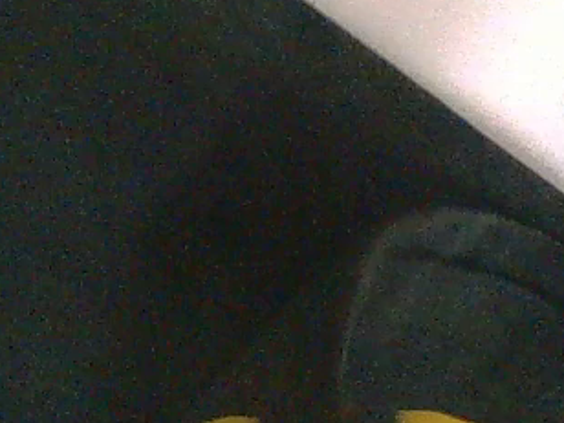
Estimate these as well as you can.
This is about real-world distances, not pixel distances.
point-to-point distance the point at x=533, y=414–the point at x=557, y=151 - 47 mm.
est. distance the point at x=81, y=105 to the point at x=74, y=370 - 52 mm.
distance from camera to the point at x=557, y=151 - 124 mm.
